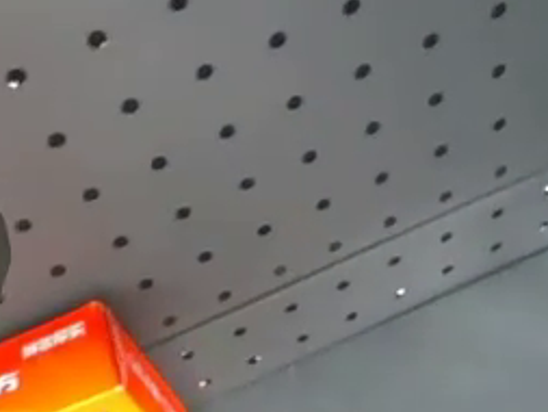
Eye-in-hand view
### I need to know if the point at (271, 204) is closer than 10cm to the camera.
No

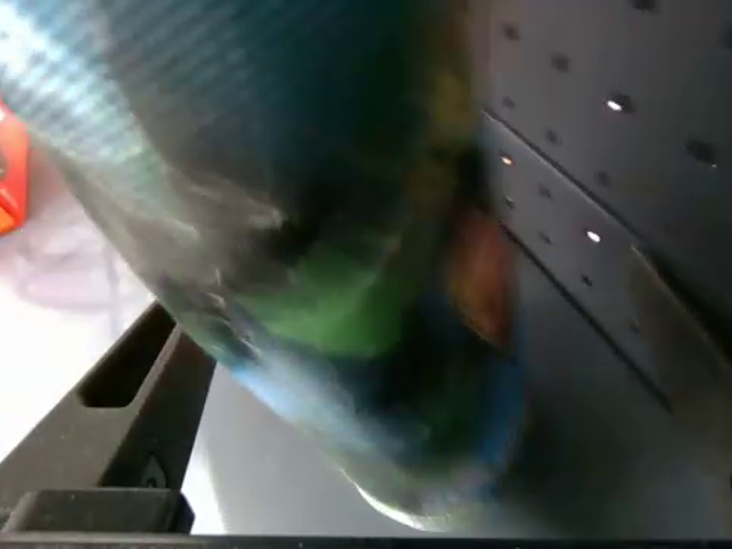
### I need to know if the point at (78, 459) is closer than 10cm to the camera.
Yes

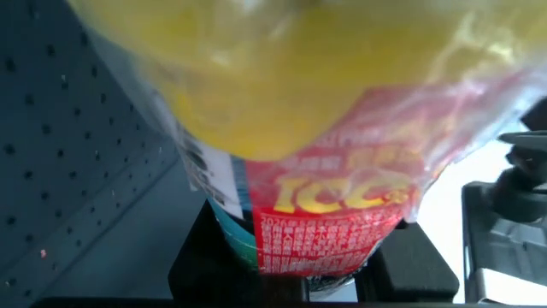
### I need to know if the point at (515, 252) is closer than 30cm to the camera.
No

